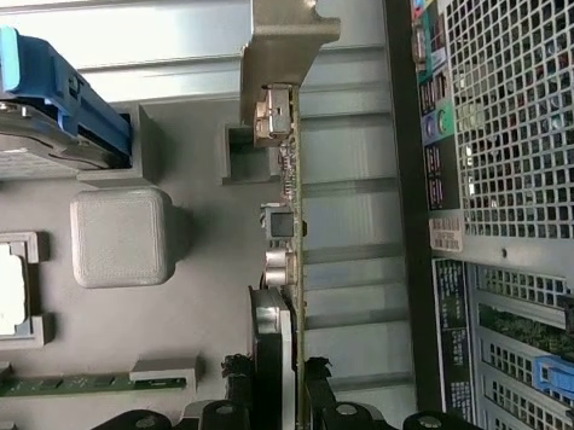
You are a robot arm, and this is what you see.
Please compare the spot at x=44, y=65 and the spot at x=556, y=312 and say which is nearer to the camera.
spot at x=44, y=65
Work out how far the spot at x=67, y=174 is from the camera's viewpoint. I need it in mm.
258
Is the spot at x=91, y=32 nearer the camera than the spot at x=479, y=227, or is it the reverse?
spot at x=479, y=227
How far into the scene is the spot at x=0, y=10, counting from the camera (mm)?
273
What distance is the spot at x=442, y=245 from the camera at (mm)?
263
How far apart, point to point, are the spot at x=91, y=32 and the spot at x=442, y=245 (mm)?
237
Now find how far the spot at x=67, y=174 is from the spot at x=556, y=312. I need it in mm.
243
